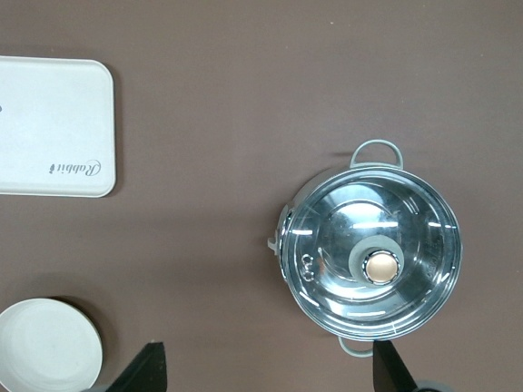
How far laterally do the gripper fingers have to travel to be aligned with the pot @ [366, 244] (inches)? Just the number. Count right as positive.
4.2
